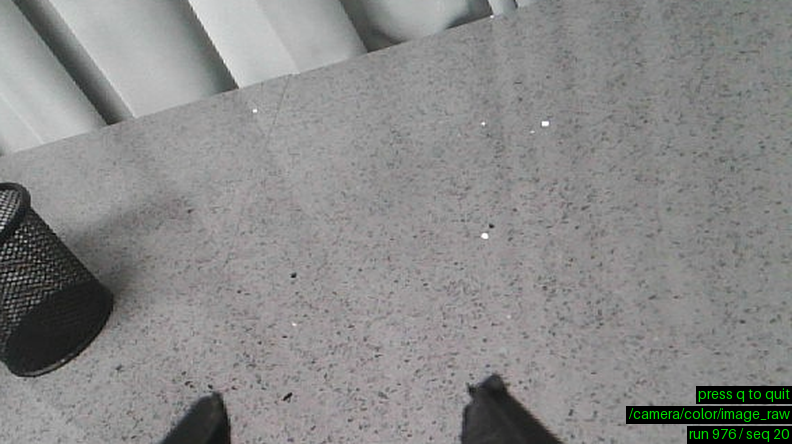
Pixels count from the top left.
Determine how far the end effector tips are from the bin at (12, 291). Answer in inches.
14.0
